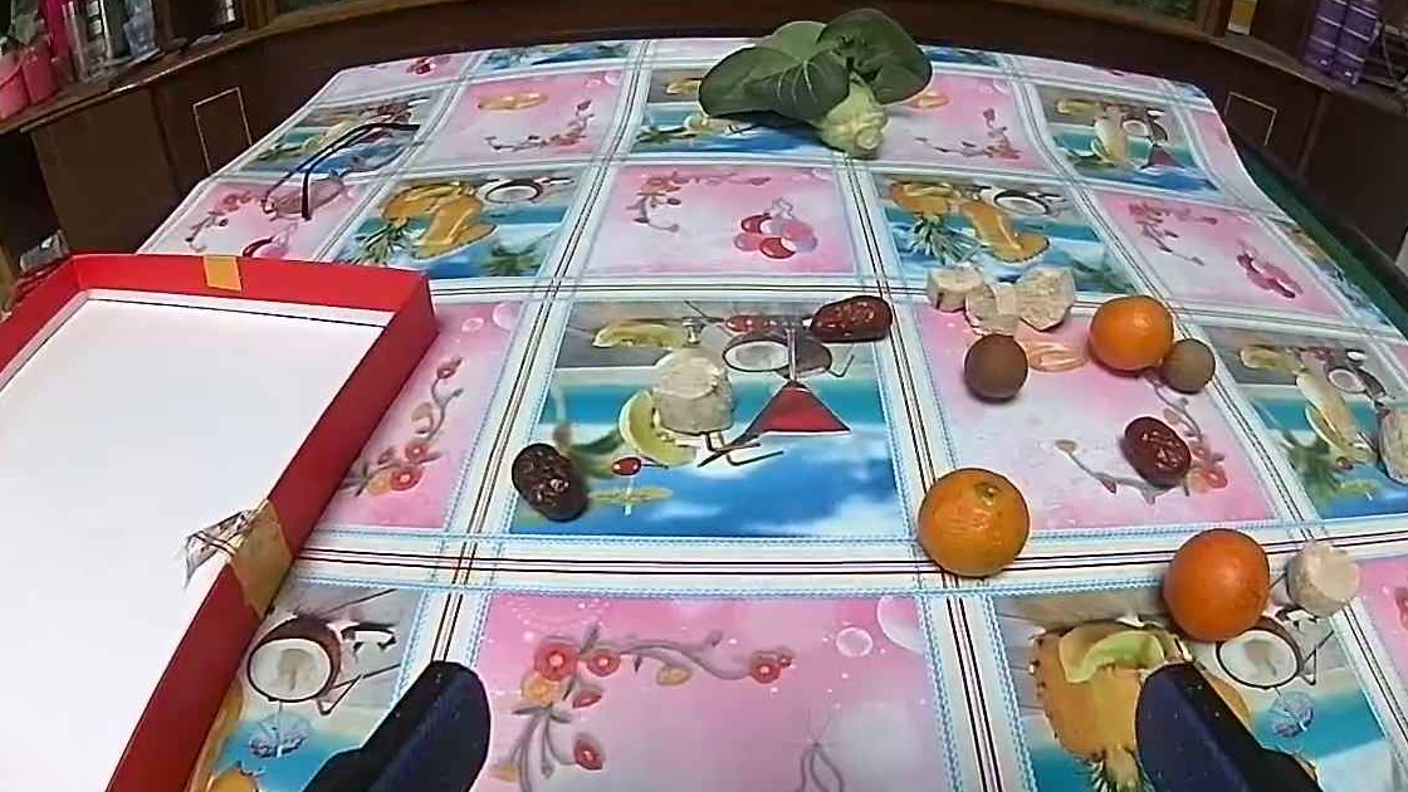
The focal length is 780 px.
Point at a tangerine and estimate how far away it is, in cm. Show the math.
Location: (972, 514)
Endpoints: (924, 498), (1022, 547)
Size in pixels = sqrt((1022 - 924)**2 + (547 - 498)**2) = 110 px
Real size ~ 3.2 cm
Distance = focal length * real size / size in pixels = 780 * 3.2 / 110 = 22.7 cm
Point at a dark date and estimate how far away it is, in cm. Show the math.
Location: (546, 480)
Endpoints: (518, 451), (581, 513)
Size in pixels = sqrt((581 - 518)**2 + (513 - 451)**2) = 88 px
Real size ~ 2.7 cm
Distance = focal length * real size / size in pixels = 780 * 2.7 / 88 = 23.9 cm
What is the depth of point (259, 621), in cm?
18.6
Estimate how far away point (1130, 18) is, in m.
1.15
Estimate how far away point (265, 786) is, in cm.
15.1
